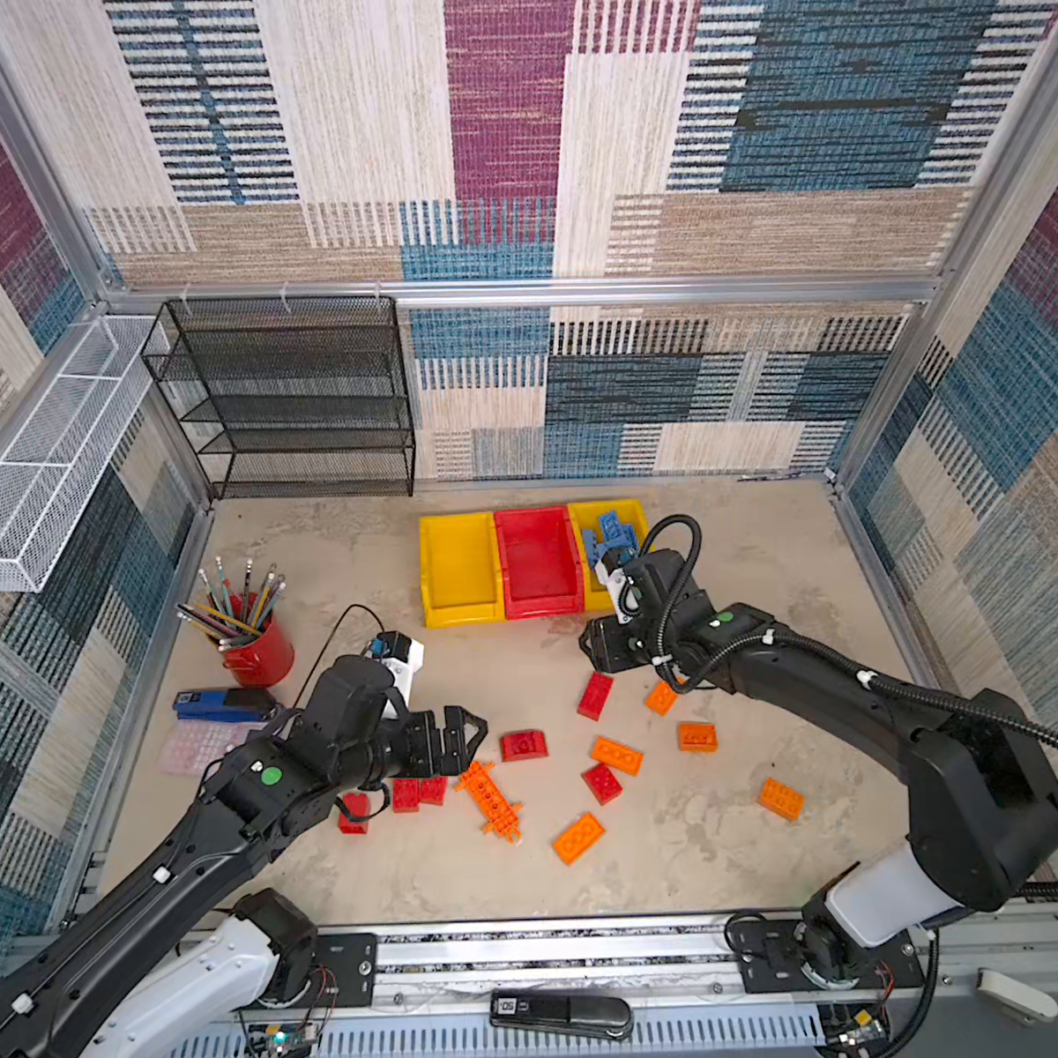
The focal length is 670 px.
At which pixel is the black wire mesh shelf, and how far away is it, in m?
(271, 398), 1.124 m
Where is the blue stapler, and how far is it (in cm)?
(189, 704), 92.4 cm
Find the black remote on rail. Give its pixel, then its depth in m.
(603, 1016), 0.669 m
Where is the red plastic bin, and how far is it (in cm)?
(549, 562), 113.2 cm
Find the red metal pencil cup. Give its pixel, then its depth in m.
(257, 666), 0.913 m
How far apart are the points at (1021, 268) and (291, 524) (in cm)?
112.3
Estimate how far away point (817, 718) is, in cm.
56.0
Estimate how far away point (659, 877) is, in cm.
81.5
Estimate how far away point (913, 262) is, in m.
0.95
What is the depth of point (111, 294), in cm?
93.3
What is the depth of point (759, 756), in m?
0.91
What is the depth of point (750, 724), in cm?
93.9
